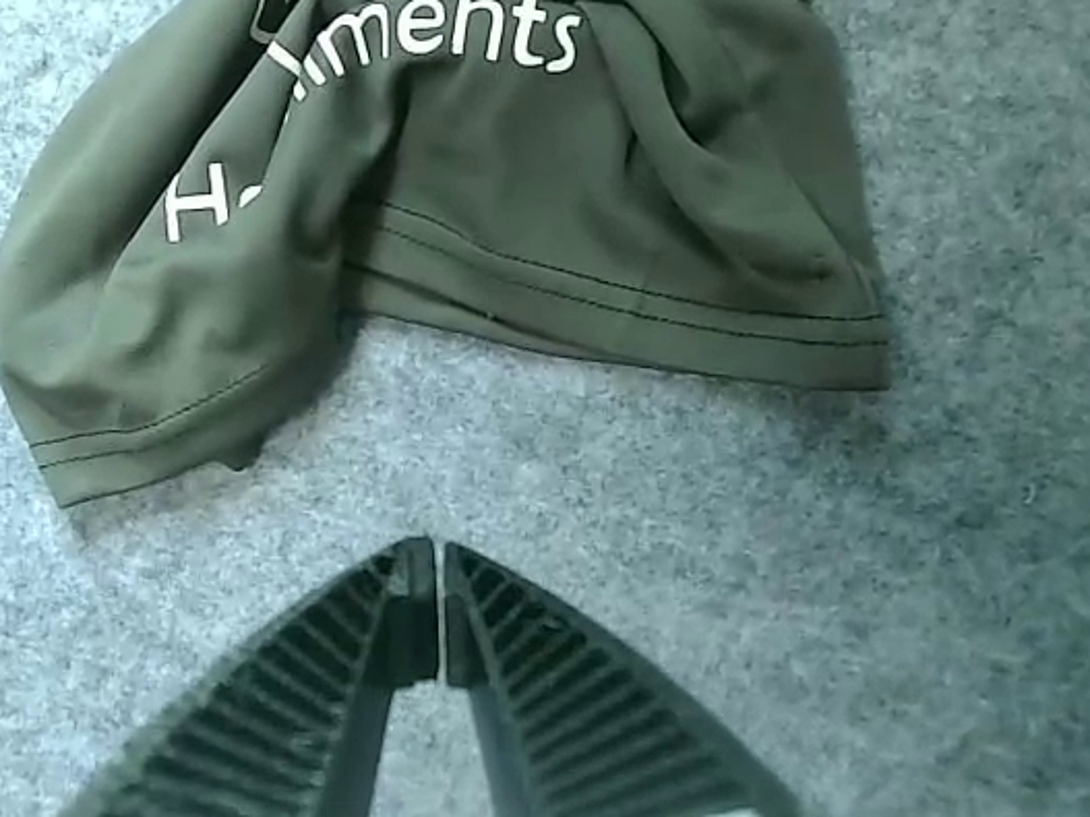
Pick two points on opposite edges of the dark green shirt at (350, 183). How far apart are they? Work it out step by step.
True size ≈ 22.3 cm
Edge pixels: (4, 235), (849, 110)
Size in pixels = √((849 - 4)² + (235 - 110)²) = 854 px
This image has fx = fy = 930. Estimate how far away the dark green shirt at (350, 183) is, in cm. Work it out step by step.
Depth = focal length × true size / size in pixels = 930 × 22.3 / 854 = 24.3 cm
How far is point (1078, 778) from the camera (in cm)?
23.0
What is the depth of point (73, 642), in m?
0.267
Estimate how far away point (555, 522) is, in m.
0.249
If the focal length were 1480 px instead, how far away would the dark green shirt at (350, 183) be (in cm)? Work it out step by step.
Depth = focal length × true size / size in pixels = 1480 × 22.3 / 854 = 38.6 cm
